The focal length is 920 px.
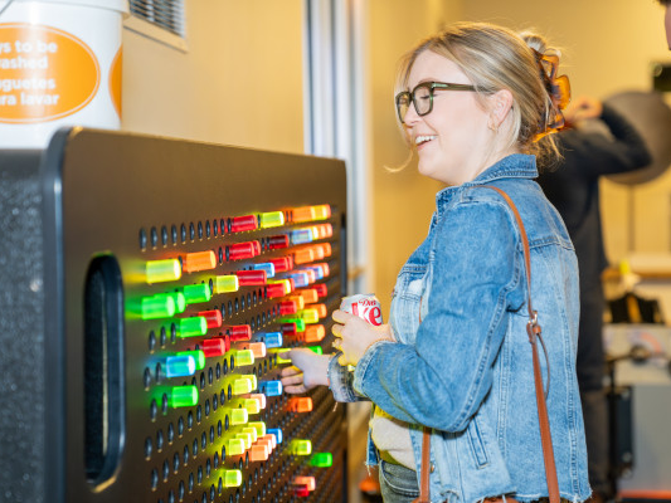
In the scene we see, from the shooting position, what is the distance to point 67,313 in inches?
31.1

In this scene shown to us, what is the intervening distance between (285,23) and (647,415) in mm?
2757

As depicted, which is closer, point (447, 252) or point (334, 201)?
point (447, 252)

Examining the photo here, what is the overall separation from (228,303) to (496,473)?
48 centimetres

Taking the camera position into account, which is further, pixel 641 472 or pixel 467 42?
pixel 641 472

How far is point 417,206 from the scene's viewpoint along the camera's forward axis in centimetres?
702

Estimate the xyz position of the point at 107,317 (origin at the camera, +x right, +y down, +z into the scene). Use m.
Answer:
(-0.23, 0.07, 0.91)

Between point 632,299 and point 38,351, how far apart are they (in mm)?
4473

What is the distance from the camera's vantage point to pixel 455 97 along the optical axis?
59.2 inches

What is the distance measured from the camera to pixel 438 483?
4.63ft

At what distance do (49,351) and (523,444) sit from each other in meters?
0.83

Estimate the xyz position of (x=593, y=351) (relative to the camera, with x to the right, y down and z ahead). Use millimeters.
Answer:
(1055, 409, 3753)

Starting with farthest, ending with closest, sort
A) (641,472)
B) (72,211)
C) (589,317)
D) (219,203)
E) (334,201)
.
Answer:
1. (641,472)
2. (589,317)
3. (334,201)
4. (219,203)
5. (72,211)

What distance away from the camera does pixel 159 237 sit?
1007 mm

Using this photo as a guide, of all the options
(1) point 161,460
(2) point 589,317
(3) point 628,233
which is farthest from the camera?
(3) point 628,233

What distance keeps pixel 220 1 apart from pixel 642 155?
2.46 meters

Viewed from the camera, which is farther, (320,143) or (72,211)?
(320,143)

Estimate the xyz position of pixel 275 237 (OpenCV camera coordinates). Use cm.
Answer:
(-10, -2, 150)

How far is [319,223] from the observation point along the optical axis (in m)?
1.84

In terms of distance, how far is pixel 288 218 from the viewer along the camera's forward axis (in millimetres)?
1580

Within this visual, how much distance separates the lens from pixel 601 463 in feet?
13.0

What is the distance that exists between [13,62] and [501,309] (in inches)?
28.4

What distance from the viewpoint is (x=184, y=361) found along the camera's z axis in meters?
1.05
